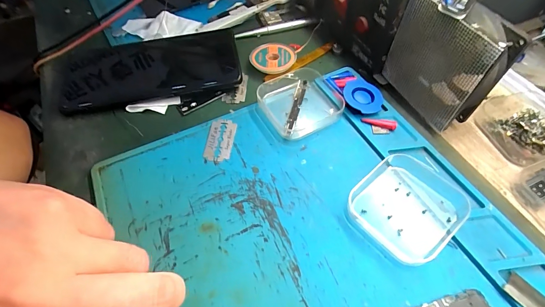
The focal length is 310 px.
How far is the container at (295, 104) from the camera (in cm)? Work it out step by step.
Opposite edges: (269, 121), (337, 91)
Real span ≈ 6.6 cm
Span in the image = √((337 - 269)² + (121 - 91)²) = 74 px
Depth = focal length · real span / span in the image = 310 · 6.6 / 74 = 27.6 cm
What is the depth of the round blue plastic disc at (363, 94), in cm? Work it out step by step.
Opposite edges: (343, 96), (382, 96)
Real span ≈ 3.5 cm
Span in the image = 382 - 343 = 39 px
Depth = focal length · real span / span in the image = 310 · 3.5 / 39 = 27.8 cm
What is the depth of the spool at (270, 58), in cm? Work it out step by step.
Opposite edges: (249, 58), (297, 58)
Real span ≈ 4.7 cm
Span in the image = 297 - 249 = 48 px
Depth = focal length · real span / span in the image = 310 · 4.7 / 48 = 30.4 cm
